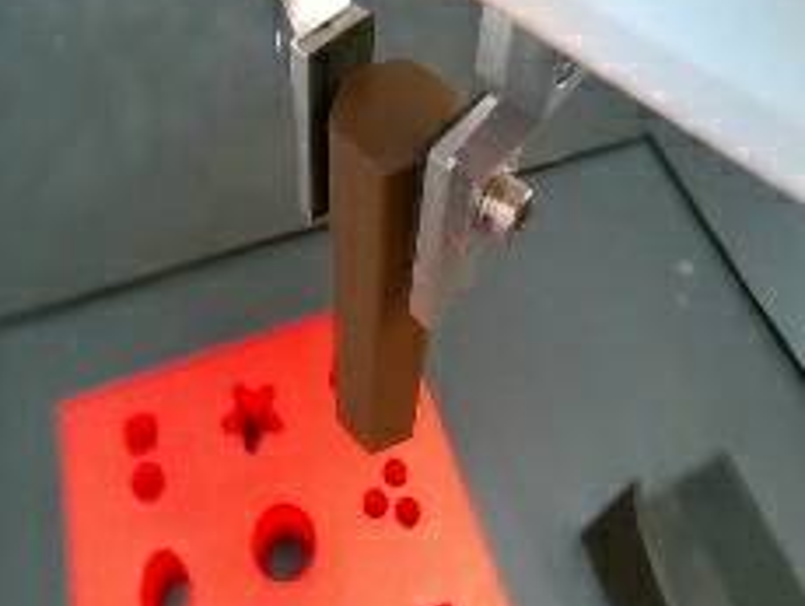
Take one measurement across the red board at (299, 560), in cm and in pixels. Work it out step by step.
Physical size: about 23.8 cm
Edges: (70, 575), (485, 548)
Size in pixels = sqrt((485 - 70)^2 + (575 - 548)^2) = 416 px
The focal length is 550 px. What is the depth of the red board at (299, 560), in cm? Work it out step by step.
Distance from the camera = focal length * physical size / size in pixels = 550 * 23.8 / 416 = 31.5 cm
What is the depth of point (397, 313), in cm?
14.7
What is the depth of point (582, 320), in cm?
45.7
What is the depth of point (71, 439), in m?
0.34
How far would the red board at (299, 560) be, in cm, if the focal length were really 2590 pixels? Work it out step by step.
Distance from the camera = focal length * physical size / size in pixels = 2590 * 23.8 / 416 = 148.2 cm
